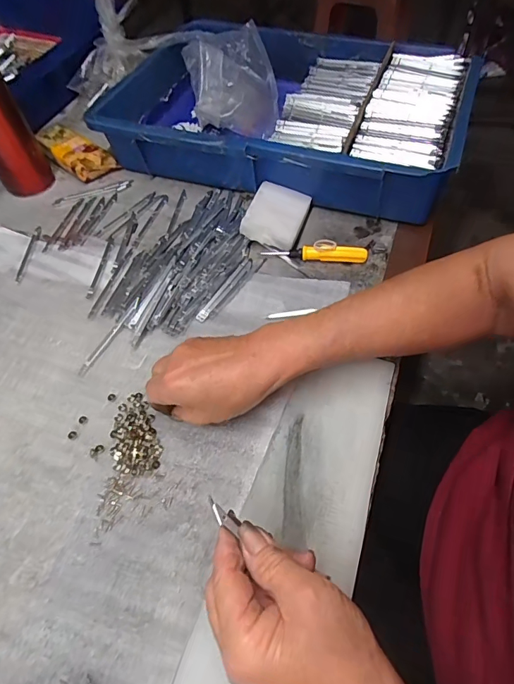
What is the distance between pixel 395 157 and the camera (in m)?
0.434

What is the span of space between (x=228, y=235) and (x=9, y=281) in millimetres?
233

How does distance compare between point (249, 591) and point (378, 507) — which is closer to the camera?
point (249, 591)

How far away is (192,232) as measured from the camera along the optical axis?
19.25 inches

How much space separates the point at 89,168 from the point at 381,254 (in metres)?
0.373

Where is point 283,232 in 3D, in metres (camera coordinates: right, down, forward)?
(0.031, -0.118, 0.455)

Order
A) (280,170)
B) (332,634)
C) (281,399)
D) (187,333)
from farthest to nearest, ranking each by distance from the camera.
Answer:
(280,170), (187,333), (281,399), (332,634)

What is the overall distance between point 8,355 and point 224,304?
0.205 metres

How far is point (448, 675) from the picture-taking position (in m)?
0.299

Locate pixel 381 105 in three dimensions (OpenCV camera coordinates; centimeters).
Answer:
(14.5, -27.2, 47.2)

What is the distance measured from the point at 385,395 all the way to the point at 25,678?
31.2 centimetres

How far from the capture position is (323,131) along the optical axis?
0.494 metres

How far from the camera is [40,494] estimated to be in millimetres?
348

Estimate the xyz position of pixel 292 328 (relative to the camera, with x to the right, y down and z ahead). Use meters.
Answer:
(0.028, -0.010, 0.318)

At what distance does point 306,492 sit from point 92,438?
18.2 cm

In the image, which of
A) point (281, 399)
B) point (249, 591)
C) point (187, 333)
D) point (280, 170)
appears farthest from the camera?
point (280, 170)

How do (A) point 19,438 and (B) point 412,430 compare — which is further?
(B) point 412,430

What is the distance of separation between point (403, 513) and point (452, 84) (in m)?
0.494

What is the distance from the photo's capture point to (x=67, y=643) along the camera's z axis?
11.38 inches

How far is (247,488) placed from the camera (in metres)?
0.324

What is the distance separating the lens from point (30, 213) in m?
0.533

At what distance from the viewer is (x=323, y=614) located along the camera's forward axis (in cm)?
20.6

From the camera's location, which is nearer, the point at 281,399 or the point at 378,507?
the point at 281,399
